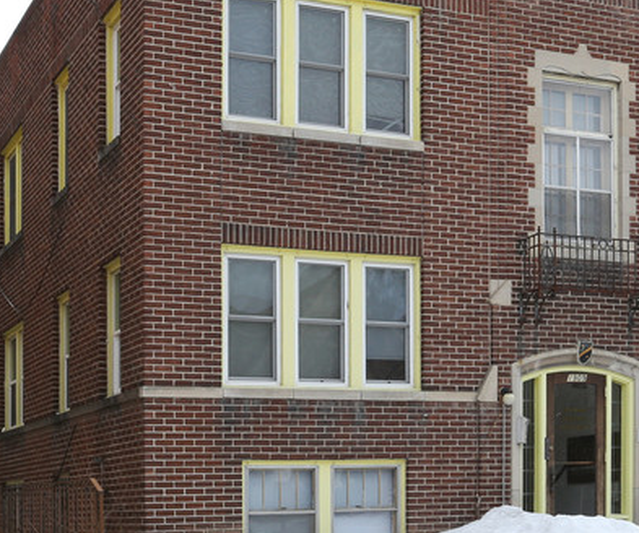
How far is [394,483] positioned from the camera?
16517 millimetres

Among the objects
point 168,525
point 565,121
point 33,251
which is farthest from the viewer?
point 33,251

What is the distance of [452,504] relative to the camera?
16.6m

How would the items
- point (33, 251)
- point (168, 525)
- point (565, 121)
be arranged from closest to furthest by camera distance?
1. point (168, 525)
2. point (565, 121)
3. point (33, 251)

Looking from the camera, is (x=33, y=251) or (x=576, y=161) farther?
(x=33, y=251)

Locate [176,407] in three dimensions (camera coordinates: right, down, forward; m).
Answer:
(-1.51, 1.49, 15.37)

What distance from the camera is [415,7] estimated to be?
55.1 feet

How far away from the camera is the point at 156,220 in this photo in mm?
15459

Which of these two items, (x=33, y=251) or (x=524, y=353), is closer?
(x=524, y=353)

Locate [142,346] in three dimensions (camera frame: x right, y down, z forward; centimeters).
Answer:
(-187, 85, 1537)

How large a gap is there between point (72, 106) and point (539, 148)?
242 inches

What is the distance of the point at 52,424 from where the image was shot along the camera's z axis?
19.5m

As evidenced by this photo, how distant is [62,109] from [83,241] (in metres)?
2.87

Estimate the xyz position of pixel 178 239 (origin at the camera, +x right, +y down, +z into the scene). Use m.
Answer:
(-1.52, -0.29, 15.56)

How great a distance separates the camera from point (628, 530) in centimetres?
1462

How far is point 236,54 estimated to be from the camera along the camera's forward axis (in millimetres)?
15998

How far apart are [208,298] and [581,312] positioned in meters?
4.77

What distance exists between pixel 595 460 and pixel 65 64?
870 centimetres

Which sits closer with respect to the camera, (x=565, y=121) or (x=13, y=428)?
(x=565, y=121)

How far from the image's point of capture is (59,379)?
19698 mm

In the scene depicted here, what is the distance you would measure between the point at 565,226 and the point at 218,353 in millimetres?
4851

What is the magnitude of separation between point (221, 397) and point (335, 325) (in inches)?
64.9

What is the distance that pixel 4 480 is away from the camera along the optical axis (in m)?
22.8
